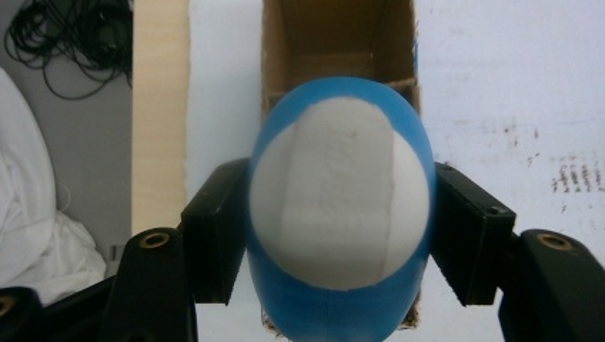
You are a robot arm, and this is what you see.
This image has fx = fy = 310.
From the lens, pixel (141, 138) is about 40.3 cm away.
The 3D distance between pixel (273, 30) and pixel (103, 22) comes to 118.2 cm.
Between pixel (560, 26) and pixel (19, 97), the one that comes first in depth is pixel (560, 26).
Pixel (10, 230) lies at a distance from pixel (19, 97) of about 48.1 cm.
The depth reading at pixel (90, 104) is 112.9 cm.
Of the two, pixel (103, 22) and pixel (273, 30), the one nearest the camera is pixel (273, 30).
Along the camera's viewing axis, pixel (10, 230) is 104.5 cm out.
